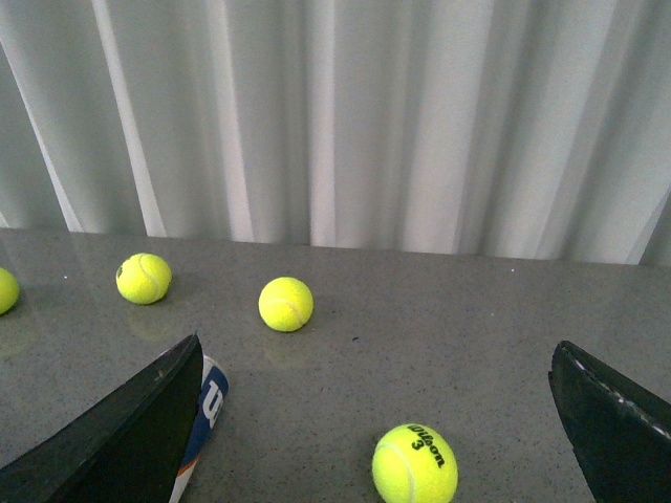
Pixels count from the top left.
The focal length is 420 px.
Q: how much further forward from the jaw tips to the Wilson ball
Measure in mm. No need to be exact. Spell it out.
A: One hundred eleven millimetres.
Q: How should I move — left/right, up/down — so the gripper aims at the Wilson ball? Measure in mm. No need to be exact. Spell it out.
A: Fifty-one millimetres to the right, two hundred thirteen millimetres down.
